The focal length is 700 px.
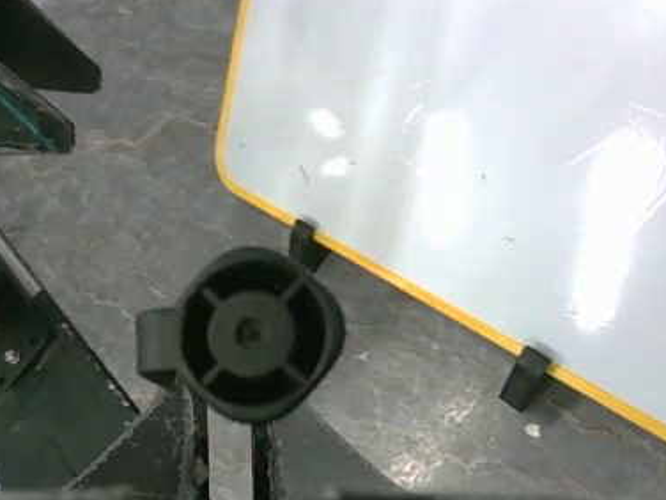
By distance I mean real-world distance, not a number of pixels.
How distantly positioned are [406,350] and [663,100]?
176 millimetres

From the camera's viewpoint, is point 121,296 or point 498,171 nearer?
point 498,171

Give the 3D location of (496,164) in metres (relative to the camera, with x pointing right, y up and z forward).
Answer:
(0.074, 0.039, 0.332)

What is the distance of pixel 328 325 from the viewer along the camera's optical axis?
67 mm

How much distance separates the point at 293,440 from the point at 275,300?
0.113 feet

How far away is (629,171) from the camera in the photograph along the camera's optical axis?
0.295 m

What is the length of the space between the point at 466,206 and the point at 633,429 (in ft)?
0.415

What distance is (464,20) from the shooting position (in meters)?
0.334

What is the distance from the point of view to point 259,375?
0.067 metres

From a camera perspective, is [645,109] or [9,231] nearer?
[645,109]

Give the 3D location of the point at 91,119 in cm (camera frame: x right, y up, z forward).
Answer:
(-21.2, 11.5, 59.1)

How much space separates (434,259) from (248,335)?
0.296m

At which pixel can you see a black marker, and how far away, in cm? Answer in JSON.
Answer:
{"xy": [254, 335], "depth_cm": 6.7}

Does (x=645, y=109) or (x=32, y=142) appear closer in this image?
(x=32, y=142)

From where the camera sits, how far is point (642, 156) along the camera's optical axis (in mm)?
291

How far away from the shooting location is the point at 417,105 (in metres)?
0.356

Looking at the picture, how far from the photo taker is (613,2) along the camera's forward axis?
291 mm

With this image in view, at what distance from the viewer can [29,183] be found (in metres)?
0.594
